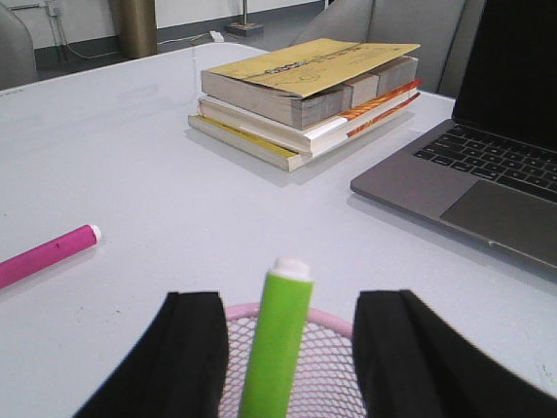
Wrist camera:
Question: Estimate the distance from the camera to the spot at pixel 398,98. Measure in cm. A rough figure will do.
Answer: approx. 55 centimetres

Question: Estimate the distance from the camera to the spot at pixel 416,275. Measure in cm. A rough figure will do.
Answer: approx. 34 centimetres

Question: Estimate the distance from the camera to the spot at pixel 483,43. Measure in cm. A rough figure will do.
Answer: approx. 51 centimetres

